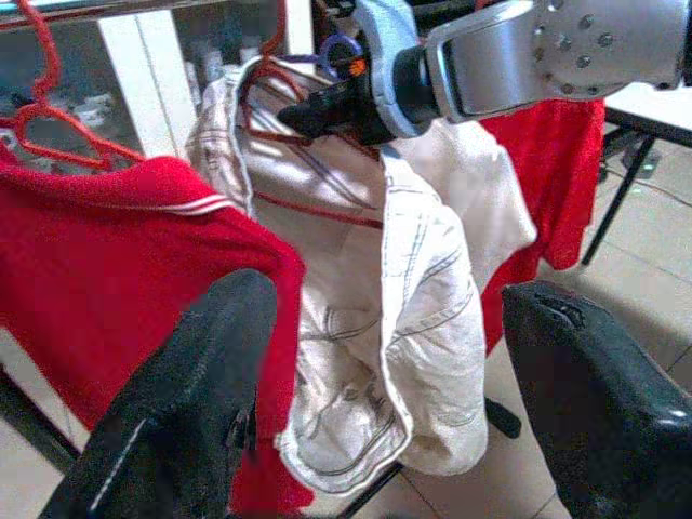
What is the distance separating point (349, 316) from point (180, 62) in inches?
27.53

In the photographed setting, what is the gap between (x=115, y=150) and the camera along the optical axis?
27.1 centimetres

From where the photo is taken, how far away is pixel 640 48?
193 mm

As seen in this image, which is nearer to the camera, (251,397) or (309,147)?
(251,397)

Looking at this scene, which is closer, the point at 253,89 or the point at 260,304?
the point at 260,304

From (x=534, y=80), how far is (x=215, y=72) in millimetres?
884

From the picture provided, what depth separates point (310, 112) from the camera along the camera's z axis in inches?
12.29

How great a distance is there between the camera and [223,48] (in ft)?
3.10

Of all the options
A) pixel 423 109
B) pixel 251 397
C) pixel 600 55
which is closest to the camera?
pixel 251 397

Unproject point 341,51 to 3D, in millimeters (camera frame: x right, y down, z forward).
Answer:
(-6, -141, 298)

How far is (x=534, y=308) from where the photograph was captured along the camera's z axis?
3.41 inches

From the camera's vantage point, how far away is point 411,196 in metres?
0.31

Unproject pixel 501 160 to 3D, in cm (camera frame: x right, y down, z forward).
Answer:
(14.5, -9.4, 42.1)

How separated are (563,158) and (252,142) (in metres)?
0.45

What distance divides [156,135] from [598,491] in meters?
0.98

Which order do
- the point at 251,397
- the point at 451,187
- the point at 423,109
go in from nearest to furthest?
the point at 251,397 → the point at 423,109 → the point at 451,187

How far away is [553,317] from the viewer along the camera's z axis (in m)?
0.08

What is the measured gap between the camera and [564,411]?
0.239 ft

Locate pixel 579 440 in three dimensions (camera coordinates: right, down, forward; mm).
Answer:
(36, 29, 69)

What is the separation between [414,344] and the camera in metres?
0.39

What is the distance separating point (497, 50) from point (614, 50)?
0.06 m

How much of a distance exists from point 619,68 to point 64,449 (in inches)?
21.45
